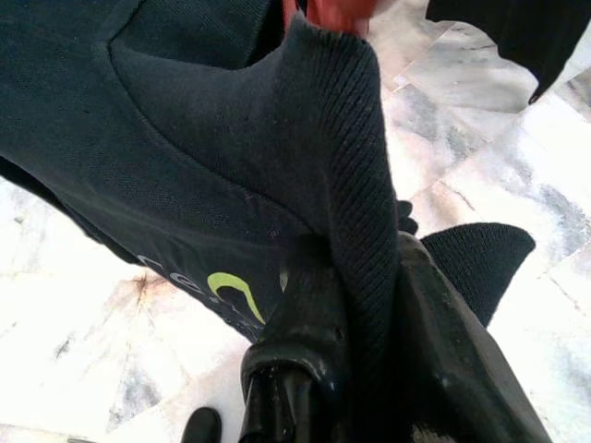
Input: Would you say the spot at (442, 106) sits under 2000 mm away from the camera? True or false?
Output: true
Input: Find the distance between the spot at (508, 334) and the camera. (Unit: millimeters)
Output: The depth is 682 mm.
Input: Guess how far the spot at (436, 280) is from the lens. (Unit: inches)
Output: Approximately 2.4 in.
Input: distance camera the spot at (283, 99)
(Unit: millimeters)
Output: Estimated at 70 mm.
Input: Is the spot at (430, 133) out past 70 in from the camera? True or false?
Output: false
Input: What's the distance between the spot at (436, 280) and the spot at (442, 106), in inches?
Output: It comes to 38.5 in.
